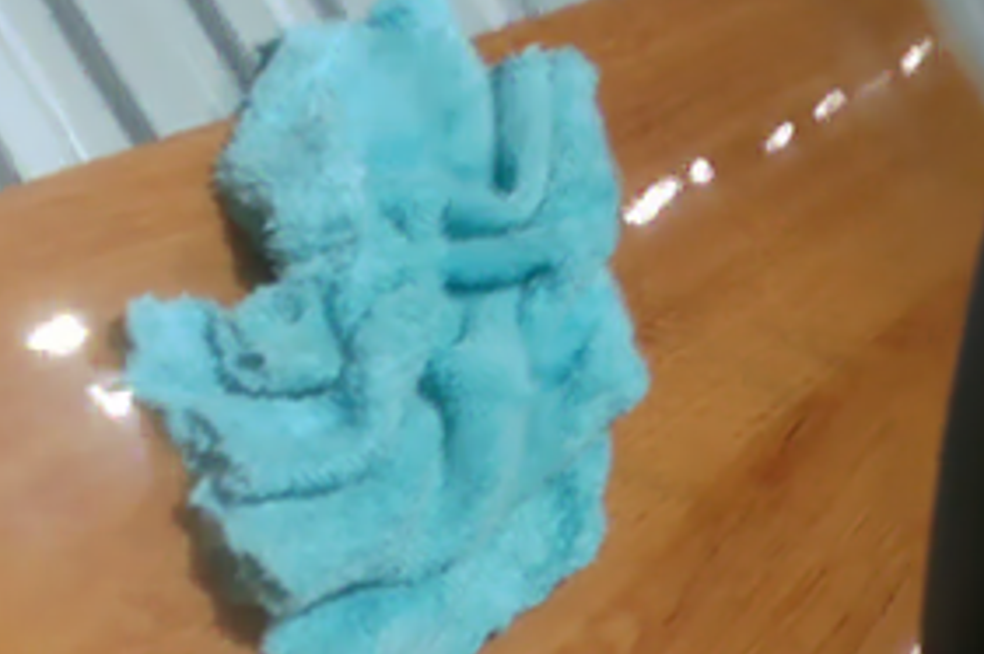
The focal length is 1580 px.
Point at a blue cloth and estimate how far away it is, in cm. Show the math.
Position in the image: (393, 396)
Edge pixels: (277, 50), (538, 599)
Span in pixels = sqrt((538 - 277)^2 + (599 - 50)^2) = 608 px
True span ≈ 17.1 cm
Distance = focal length * true span / span in pixels = 1580 * 17.1 / 608 = 44.4 cm
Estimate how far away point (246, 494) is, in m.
0.380
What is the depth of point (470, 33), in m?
0.532
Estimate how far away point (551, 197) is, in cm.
48.1
